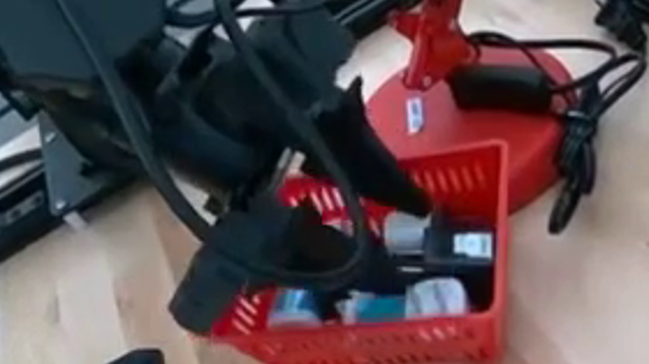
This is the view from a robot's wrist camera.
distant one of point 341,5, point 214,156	point 341,5
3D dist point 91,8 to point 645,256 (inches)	11.1
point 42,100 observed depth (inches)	13.2
